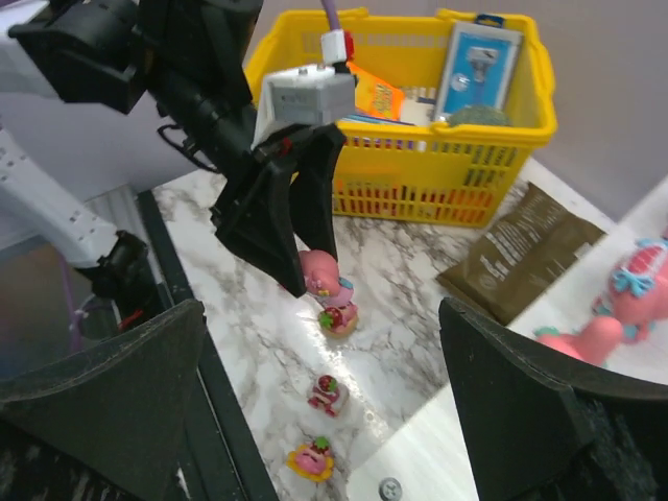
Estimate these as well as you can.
Question: What is the depth value of the blue bow near (624,281)? Answer in cm. No need to be exact. Reply in plain English.
Answer: About 22 cm from the camera.

Question: How far from the tips of my gripper is the flowery pink toy near (332,291)? Answer in cm. No need to be exact. Reply in plain English.
Answer: 20 cm, roughly.

Question: The blue bow near (624,281) left of the gripper?
Answer: no

